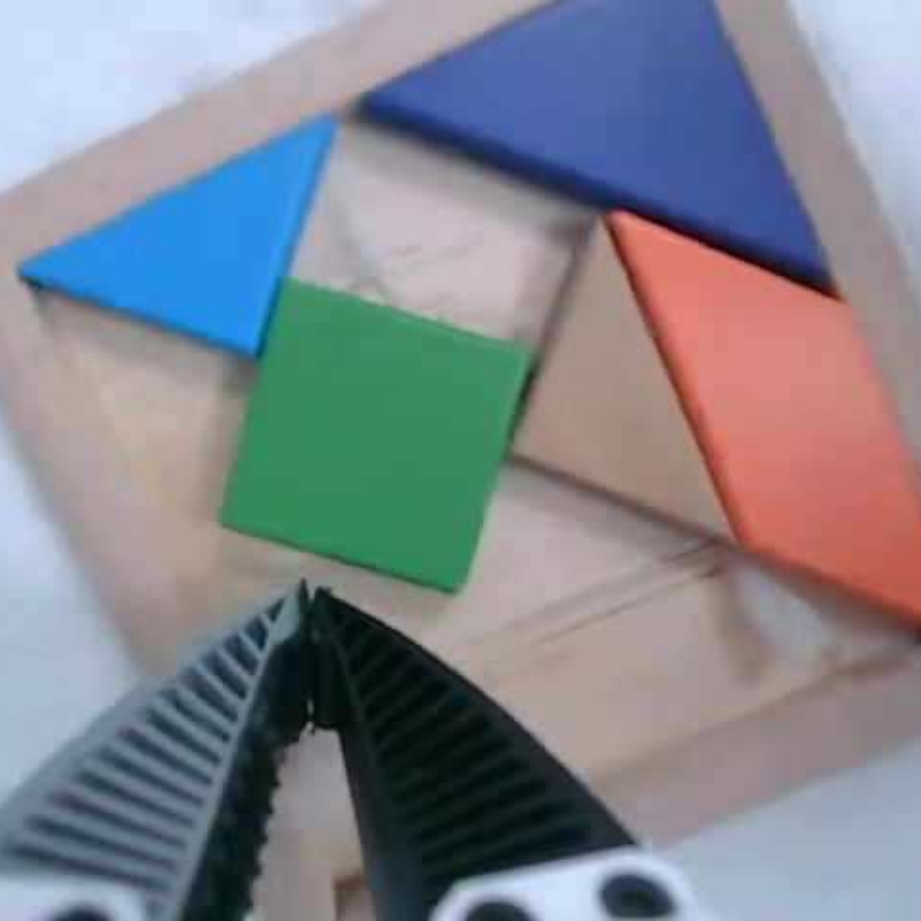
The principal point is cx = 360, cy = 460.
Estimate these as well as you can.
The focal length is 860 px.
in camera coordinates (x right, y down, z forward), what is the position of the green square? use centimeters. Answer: (0.3, -0.6, 11.7)
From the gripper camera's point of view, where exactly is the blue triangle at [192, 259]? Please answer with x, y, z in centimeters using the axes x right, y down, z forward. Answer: (-2.2, -2.7, 11.5)
